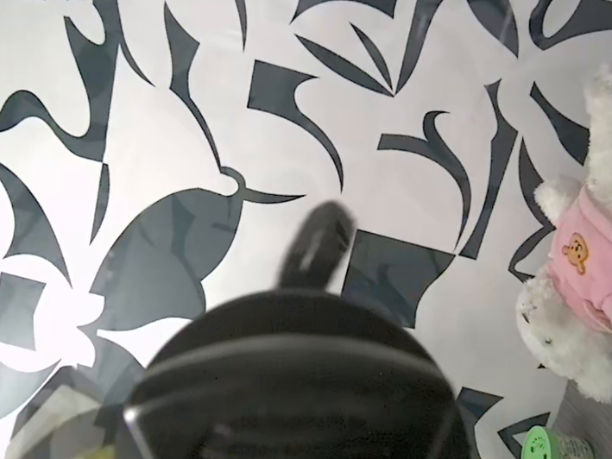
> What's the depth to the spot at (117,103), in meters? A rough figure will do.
around 0.72 m
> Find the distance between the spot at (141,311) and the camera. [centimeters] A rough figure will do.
around 76 cm
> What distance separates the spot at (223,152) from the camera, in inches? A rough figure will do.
around 29 in
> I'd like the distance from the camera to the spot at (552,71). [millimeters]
around 695 mm
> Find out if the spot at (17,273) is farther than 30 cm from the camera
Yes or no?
yes
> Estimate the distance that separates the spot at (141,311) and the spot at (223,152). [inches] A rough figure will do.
around 9 in
